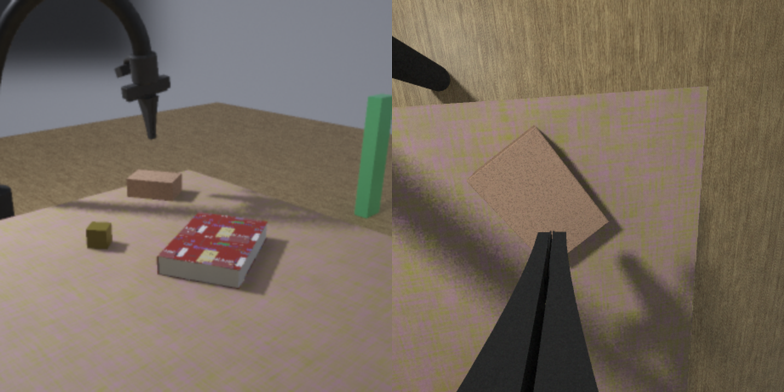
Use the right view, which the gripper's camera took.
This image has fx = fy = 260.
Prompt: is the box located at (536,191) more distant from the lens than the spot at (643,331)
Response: No

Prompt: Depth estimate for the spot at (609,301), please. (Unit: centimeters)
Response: 34.2 centimeters

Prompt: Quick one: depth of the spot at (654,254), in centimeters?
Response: 33.6 centimeters

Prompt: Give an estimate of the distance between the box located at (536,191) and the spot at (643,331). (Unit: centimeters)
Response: 26.5 centimeters

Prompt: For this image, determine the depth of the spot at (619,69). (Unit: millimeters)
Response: 1054 millimeters

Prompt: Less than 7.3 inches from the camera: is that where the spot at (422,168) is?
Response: No

